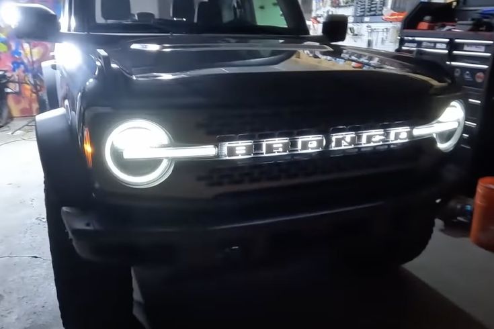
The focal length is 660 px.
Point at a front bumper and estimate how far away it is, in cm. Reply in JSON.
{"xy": [242, 224], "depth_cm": 230.9}
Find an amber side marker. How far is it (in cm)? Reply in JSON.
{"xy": [88, 148], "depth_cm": 223.1}
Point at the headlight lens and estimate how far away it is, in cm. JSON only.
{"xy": [138, 142], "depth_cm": 224.0}
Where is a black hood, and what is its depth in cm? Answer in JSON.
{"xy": [258, 56], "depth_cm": 281.5}
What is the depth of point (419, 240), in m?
3.530
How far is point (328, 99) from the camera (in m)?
2.426
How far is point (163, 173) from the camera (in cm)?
226.9
